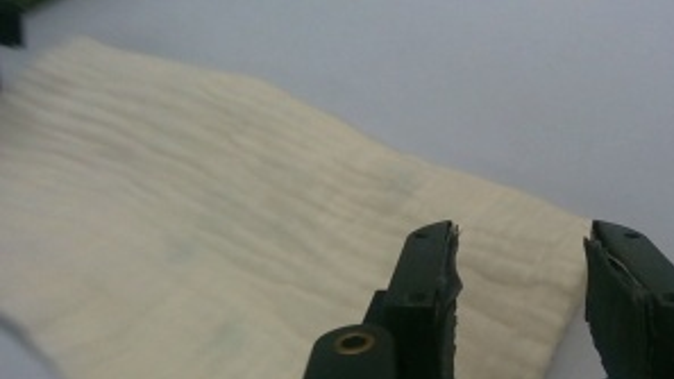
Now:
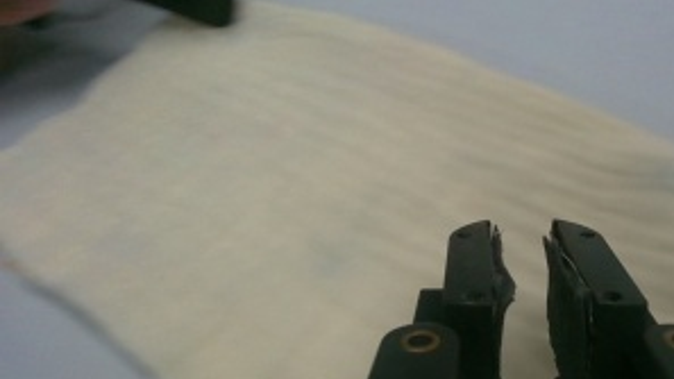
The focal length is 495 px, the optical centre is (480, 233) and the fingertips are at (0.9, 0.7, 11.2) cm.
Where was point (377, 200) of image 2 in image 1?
[214, 205]
